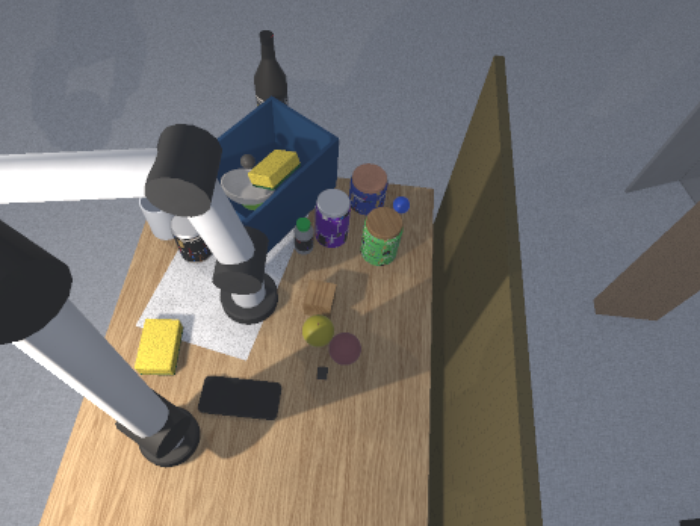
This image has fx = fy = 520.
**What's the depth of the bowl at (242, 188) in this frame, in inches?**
46.1 inches.

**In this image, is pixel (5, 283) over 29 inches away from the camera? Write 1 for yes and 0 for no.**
0

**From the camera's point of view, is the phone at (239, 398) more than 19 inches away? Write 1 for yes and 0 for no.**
1

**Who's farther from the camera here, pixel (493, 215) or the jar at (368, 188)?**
The jar at (368, 188).

